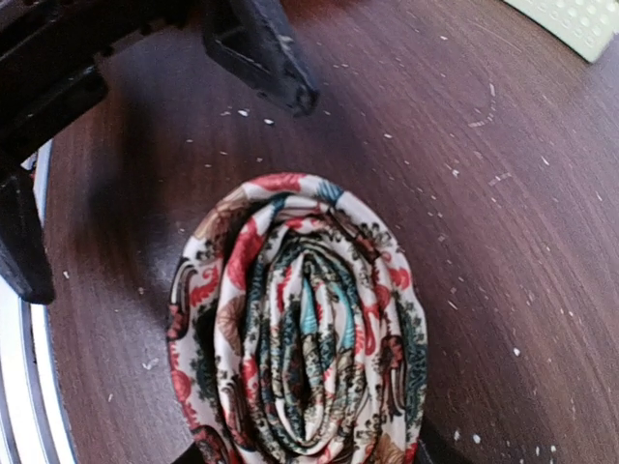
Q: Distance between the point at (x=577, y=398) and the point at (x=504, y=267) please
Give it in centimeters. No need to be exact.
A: 8cm
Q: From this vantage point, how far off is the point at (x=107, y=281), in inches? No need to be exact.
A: 5in
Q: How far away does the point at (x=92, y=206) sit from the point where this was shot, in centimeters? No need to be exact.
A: 14cm
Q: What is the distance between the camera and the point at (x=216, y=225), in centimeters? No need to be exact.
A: 7cm
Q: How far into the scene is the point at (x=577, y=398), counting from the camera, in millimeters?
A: 108mm
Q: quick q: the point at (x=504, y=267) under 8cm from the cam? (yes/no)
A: no
